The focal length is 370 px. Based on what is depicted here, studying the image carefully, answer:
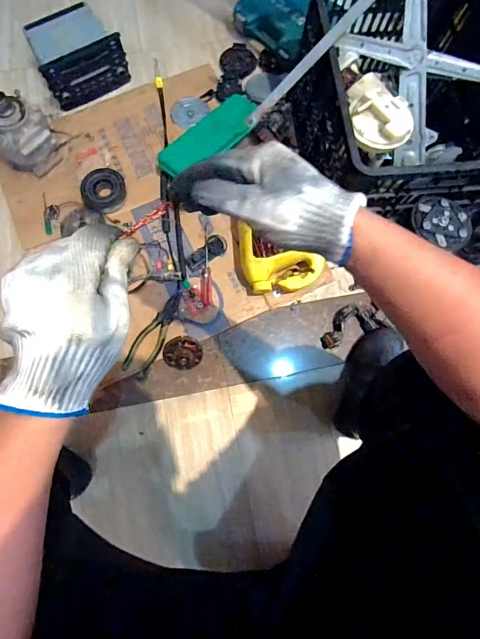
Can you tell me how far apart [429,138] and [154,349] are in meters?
0.73

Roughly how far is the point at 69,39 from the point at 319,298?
923 millimetres

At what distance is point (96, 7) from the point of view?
3.347 ft

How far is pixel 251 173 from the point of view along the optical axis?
28.9 cm

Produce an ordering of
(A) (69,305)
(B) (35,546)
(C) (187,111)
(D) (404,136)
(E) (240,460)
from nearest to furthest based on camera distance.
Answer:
(A) (69,305) → (B) (35,546) → (D) (404,136) → (E) (240,460) → (C) (187,111)

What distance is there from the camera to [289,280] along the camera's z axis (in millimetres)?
792

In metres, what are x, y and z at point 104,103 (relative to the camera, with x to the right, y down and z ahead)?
(-0.363, -0.576, 0.939)

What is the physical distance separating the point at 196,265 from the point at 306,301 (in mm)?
264

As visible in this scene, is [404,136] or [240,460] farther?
[240,460]

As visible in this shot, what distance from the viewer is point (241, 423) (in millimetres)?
792

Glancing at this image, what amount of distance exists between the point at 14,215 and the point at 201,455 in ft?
2.39

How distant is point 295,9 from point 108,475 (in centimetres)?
120.5

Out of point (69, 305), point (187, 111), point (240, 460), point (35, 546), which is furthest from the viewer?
point (187, 111)

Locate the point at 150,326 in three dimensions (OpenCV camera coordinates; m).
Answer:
(-0.198, 0.014, 0.802)

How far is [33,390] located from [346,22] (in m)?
0.78

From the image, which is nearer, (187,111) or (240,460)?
(240,460)

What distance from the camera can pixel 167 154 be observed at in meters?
0.85

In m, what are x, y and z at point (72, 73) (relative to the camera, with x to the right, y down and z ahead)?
(-0.417, -0.614, 0.867)

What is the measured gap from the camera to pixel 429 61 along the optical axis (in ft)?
2.24

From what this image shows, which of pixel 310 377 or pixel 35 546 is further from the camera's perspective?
pixel 310 377

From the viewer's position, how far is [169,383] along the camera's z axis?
809mm

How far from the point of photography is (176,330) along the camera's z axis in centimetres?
80.7

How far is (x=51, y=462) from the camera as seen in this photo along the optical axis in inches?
10.24
